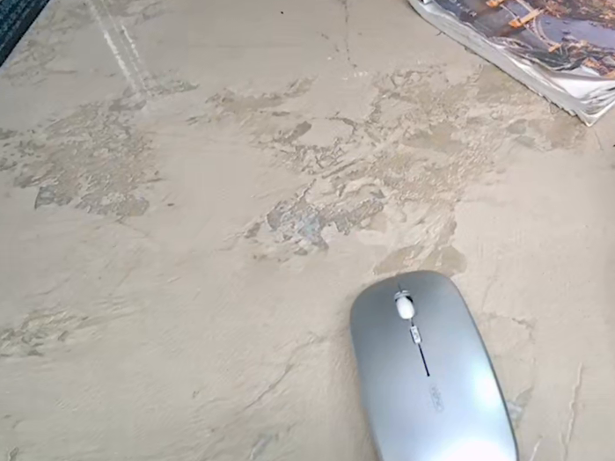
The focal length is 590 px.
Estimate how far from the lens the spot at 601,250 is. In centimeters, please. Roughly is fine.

28 centimeters

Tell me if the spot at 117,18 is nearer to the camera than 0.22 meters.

no

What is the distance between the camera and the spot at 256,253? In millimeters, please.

331 millimeters

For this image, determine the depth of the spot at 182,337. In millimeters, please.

311 millimeters

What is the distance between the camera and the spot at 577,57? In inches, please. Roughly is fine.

14 inches

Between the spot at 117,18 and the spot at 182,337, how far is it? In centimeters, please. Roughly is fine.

29 centimeters

